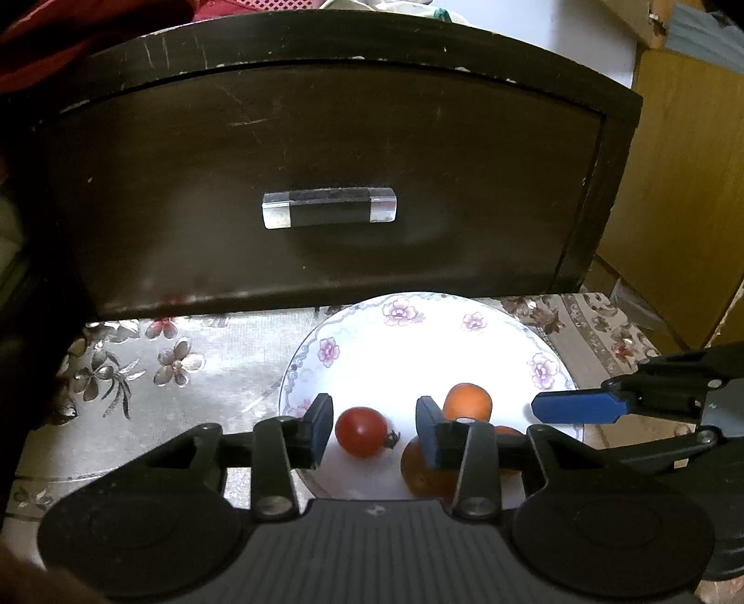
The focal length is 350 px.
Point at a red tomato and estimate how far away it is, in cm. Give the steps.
Position in the image: (361, 431)
Edge pixels: (345, 410), (380, 452)
Apparent size = sqrt((380 - 345)^2 + (452 - 410)^2) = 55 px
True size ≈ 3.0 cm
Distance = focal length * true size / apparent size = 350 * 3.0 / 55 = 19.1 cm
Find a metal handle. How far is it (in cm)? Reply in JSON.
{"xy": [328, 209], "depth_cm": 22.0}
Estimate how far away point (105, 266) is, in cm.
22.2
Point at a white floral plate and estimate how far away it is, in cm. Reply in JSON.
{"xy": [418, 338], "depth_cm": 25.4}
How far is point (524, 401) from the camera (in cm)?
21.5
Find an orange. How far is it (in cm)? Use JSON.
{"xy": [467, 400], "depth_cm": 18.2}
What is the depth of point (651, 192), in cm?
56.3
